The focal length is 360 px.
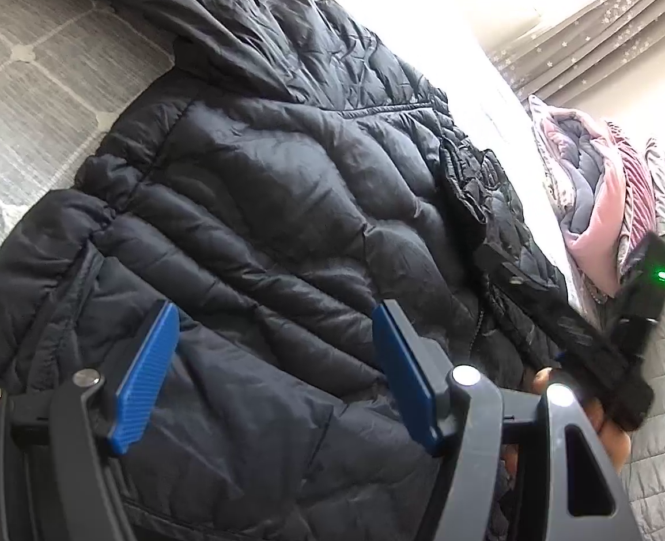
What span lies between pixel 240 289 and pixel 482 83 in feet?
2.603

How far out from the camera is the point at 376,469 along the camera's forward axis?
0.150 m

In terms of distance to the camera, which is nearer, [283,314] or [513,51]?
[283,314]

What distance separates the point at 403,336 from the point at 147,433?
3.52 inches

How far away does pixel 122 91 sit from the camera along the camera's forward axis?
0.484ft

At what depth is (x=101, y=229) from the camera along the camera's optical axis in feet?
0.368

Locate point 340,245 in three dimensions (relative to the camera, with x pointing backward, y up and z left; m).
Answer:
(-0.187, 0.013, -0.004)

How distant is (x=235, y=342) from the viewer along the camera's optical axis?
0.479 feet

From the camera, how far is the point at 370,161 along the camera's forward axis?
0.222 metres

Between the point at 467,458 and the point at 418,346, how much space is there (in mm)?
40

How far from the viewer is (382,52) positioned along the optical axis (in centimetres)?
31.7

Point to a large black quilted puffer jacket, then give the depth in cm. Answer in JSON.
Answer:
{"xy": [288, 212], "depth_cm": 16.7}

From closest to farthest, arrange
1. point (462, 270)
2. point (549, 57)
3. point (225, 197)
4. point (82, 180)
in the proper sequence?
point (82, 180) → point (225, 197) → point (462, 270) → point (549, 57)

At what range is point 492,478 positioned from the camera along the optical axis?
5.3 centimetres

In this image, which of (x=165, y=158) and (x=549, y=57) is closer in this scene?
(x=165, y=158)

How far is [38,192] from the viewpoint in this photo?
0.111 metres

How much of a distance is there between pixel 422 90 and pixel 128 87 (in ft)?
1.044

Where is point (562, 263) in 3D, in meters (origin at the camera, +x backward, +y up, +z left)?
(-0.762, -0.005, -0.586)
